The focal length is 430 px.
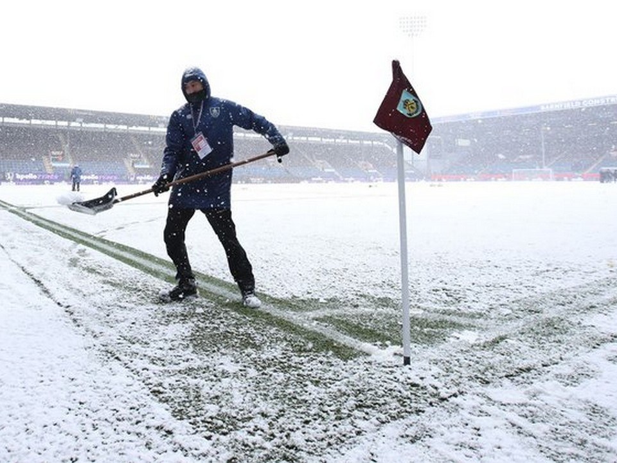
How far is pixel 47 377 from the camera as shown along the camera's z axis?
77.1 inches

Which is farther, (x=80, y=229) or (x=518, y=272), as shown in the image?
(x=80, y=229)

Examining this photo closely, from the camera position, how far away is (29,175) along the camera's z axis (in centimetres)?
3845

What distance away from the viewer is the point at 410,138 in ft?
6.94

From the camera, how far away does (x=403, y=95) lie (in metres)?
2.11

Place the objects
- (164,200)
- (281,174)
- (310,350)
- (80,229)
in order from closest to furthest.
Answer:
(310,350)
(80,229)
(164,200)
(281,174)

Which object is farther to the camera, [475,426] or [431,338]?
[431,338]

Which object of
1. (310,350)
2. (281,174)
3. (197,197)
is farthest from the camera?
(281,174)

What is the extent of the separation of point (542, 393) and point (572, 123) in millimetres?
62277

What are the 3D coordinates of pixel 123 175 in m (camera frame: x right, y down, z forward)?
(-18.39, -5.59, 43.11)

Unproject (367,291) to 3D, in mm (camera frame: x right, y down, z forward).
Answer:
(481, 490, 3466)

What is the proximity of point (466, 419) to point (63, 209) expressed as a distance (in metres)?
12.5

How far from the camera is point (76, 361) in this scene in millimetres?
2133

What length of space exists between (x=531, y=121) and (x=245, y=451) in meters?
62.5

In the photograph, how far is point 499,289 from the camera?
3441mm

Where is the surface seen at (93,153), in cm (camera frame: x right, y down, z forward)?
(-2231, -812, 4522)

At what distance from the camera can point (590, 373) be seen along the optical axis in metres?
1.89

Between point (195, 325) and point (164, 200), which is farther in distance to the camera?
point (164, 200)

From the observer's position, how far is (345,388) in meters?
1.82

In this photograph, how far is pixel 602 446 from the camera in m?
1.37

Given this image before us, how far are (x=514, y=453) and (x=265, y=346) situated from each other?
4.32 ft

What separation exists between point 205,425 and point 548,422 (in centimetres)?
124

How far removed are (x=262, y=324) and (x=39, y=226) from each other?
22.5 ft
